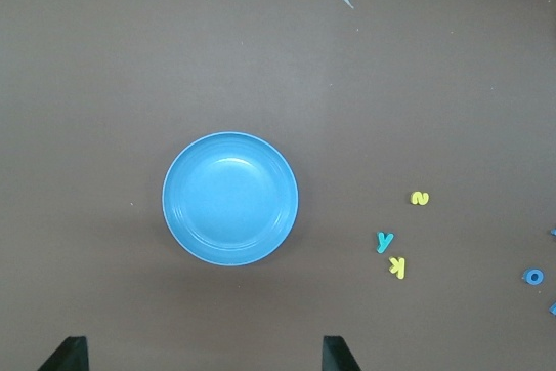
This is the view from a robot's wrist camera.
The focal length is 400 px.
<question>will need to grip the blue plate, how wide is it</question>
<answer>19.6 centimetres.</answer>
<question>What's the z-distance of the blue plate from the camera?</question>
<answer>59.7 centimetres.</answer>
